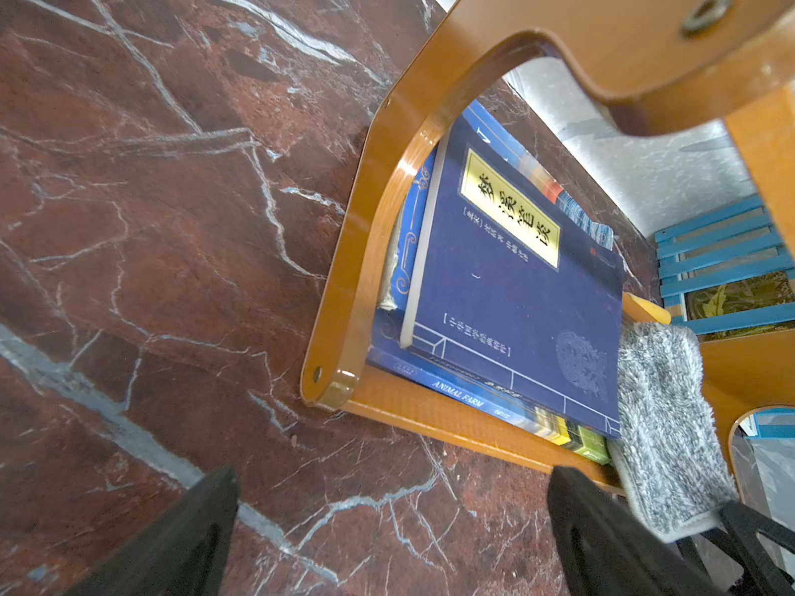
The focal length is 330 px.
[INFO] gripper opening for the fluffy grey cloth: 0.078 metres
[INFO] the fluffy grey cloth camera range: 0.229 metres
